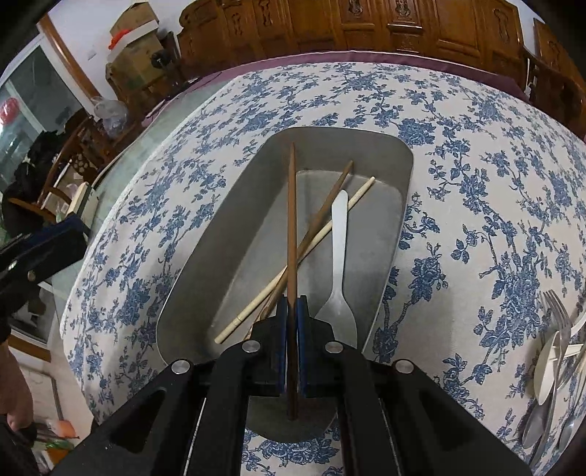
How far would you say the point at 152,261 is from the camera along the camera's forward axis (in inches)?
9.21

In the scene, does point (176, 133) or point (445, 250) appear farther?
point (176, 133)

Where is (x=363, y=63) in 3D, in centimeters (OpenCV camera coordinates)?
(15.6, -40.0, 35.3)

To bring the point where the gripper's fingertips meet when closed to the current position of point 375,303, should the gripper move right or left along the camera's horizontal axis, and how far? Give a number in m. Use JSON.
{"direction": "right", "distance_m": 0.057}

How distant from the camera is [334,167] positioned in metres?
0.205

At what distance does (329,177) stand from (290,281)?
12.6 centimetres

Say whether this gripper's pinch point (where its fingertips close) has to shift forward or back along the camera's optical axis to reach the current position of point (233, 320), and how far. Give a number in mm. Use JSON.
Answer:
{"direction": "forward", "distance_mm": 38}

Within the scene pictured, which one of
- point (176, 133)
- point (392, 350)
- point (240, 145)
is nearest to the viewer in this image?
point (392, 350)

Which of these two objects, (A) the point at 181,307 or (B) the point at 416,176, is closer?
(A) the point at 181,307

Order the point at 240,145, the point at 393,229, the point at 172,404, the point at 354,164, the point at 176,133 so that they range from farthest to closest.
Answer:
the point at 176,133, the point at 240,145, the point at 354,164, the point at 393,229, the point at 172,404

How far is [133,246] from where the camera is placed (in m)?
0.263

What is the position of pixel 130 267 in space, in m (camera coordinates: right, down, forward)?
(-0.215, 0.027, 0.245)

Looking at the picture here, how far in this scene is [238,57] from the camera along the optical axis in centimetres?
100.1

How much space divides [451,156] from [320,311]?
0.694 feet

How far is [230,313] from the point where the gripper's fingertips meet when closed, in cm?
7.0

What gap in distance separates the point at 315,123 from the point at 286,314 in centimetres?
25.3

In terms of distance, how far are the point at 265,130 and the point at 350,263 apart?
23.5 cm

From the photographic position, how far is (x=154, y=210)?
11.15 inches

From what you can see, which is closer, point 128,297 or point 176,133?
point 128,297

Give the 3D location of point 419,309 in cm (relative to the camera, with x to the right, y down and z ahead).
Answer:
(8.9, 4.3, 13.5)

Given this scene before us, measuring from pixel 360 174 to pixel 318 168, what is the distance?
0.044 m

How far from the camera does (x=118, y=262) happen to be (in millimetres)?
259

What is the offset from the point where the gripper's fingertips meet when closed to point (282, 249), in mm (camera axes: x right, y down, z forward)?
(-9, -35, 58)

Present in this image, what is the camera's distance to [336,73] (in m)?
0.349

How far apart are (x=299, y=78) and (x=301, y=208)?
35.5 centimetres

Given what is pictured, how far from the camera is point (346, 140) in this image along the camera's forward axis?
16.9cm

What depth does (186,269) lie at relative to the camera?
14.1 cm
